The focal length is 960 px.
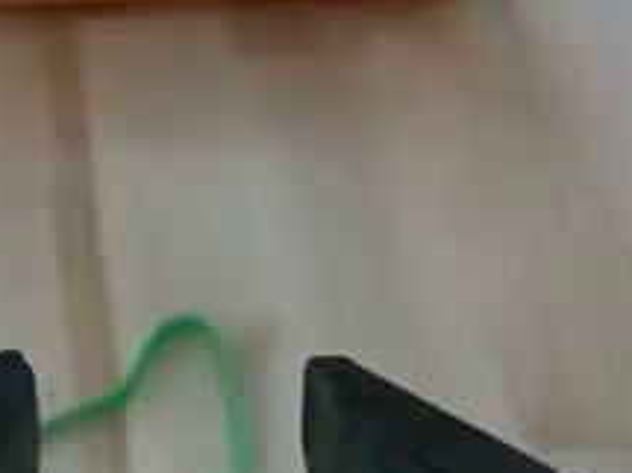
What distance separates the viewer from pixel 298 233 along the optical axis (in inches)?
9.63

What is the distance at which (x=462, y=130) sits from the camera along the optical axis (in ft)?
0.910

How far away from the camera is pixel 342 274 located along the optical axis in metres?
0.240

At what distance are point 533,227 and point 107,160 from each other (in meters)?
0.111

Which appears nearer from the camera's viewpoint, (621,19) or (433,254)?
(433,254)

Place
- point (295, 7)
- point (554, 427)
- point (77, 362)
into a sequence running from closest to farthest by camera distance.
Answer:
1. point (77, 362)
2. point (554, 427)
3. point (295, 7)

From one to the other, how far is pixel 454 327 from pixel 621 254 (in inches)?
2.07

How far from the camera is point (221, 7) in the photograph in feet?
0.937

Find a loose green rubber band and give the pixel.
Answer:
(154, 439)

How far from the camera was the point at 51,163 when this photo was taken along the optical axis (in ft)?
0.786

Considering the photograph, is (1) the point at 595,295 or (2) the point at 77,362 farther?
(1) the point at 595,295

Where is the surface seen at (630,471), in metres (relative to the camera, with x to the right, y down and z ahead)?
(0.066, 0.051, 0.228)

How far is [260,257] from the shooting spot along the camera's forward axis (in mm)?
238

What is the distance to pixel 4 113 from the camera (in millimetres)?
245

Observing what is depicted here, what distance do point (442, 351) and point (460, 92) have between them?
0.281 feet

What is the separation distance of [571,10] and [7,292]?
0.649 ft

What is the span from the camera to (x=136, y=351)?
0.215 metres

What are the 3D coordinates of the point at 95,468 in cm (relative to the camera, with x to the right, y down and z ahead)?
(-4.6, 4.9, 19.7)
